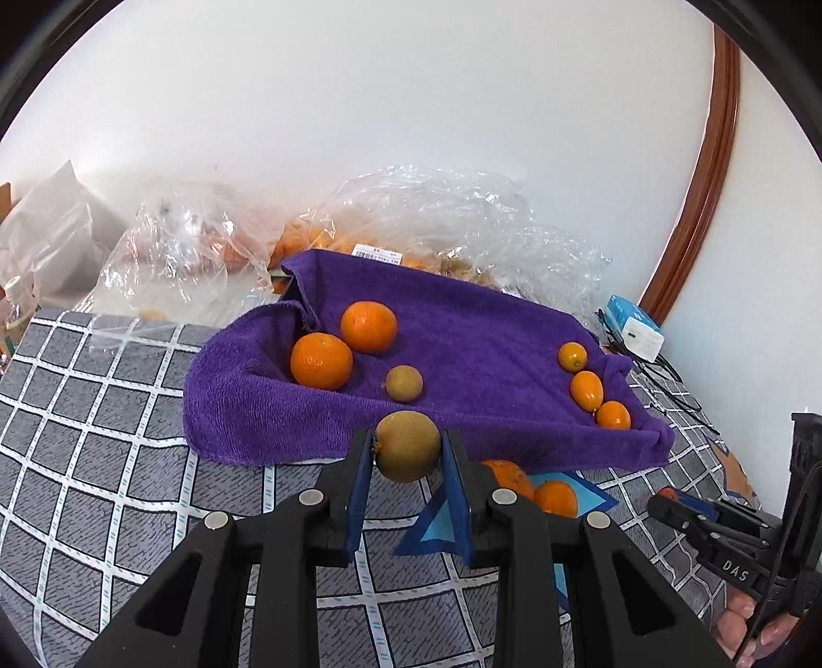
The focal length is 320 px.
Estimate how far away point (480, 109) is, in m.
0.339
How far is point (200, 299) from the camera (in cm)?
21.6
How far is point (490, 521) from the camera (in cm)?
7.2
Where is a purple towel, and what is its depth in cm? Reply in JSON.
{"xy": [483, 349], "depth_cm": 30.0}
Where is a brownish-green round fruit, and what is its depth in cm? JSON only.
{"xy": [406, 437], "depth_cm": 11.3}
